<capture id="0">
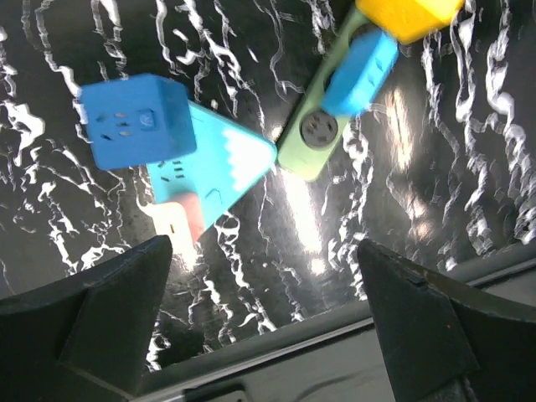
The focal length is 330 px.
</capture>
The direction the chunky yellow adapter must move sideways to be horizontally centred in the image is left.
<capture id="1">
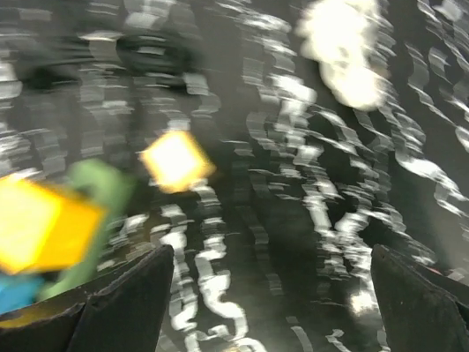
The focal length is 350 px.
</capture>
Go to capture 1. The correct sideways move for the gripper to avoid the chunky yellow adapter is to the right.
